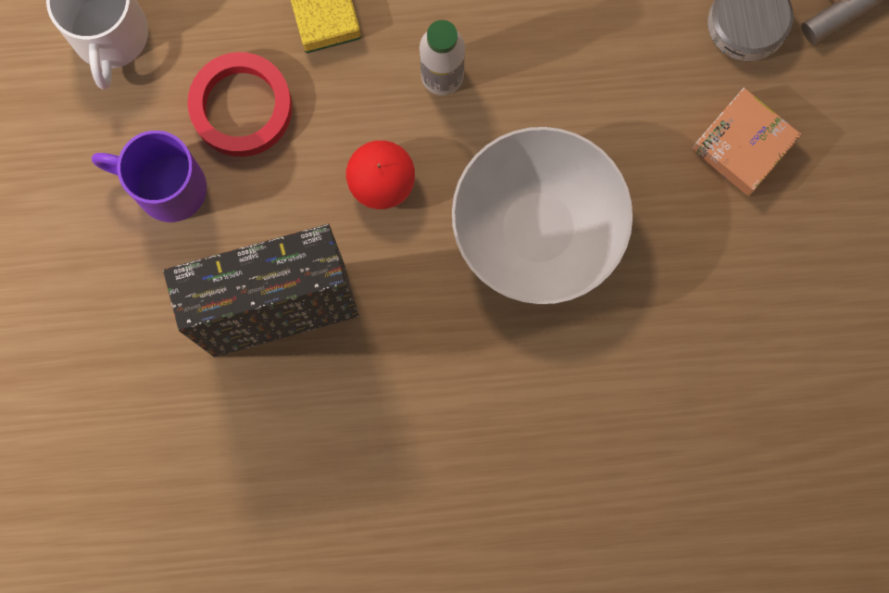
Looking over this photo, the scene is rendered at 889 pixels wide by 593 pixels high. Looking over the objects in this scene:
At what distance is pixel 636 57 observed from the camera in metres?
1.58

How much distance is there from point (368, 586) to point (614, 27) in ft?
2.10

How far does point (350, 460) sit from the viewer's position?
4.984 ft

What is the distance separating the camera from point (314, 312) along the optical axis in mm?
1439

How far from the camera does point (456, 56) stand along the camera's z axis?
148.1 cm

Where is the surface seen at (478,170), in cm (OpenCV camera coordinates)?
(3.4, -12.9, 151.7)

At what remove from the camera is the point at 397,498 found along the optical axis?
1.51m

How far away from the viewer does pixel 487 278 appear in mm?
1498

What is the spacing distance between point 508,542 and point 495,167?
0.38 meters

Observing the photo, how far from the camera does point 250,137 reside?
1547 mm

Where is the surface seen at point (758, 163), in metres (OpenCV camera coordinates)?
(0.324, -0.137, 1.536)

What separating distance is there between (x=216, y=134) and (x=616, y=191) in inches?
16.43

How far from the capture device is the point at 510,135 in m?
1.50

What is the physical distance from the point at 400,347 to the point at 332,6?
0.36m
